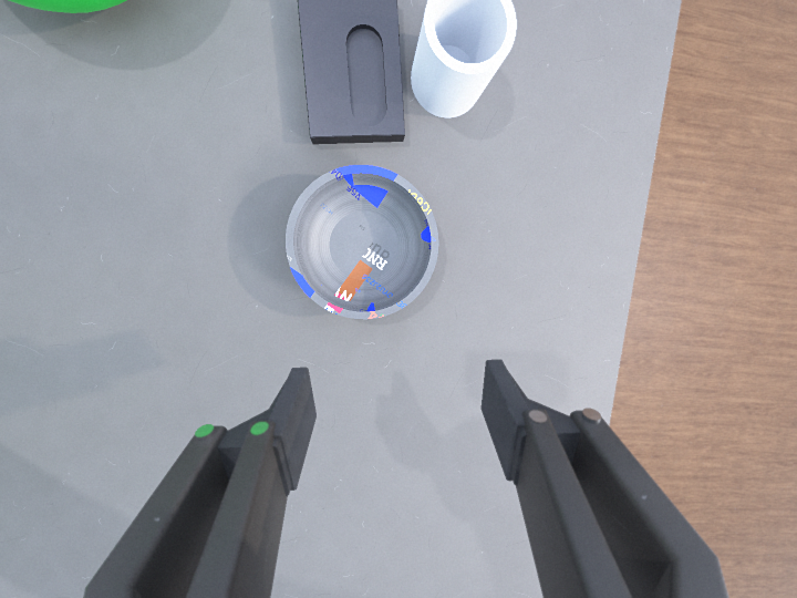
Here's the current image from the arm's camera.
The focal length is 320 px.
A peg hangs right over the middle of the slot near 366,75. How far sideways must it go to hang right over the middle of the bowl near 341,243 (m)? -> 0.103 m.
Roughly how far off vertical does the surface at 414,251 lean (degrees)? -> 52 deg.
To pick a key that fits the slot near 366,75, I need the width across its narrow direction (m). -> 0.022 m.
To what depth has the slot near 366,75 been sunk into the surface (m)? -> 0.004 m.
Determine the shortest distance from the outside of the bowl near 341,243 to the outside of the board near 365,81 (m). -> 0.024 m.
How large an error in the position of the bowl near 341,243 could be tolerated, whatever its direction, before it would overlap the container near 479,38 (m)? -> 0.053 m.
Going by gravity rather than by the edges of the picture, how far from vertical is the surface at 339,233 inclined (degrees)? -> 90 deg.
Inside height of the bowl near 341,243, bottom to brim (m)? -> 0.023 m.
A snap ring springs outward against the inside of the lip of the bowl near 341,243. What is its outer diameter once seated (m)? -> 0.083 m.
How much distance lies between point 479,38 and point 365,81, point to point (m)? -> 0.073 m.
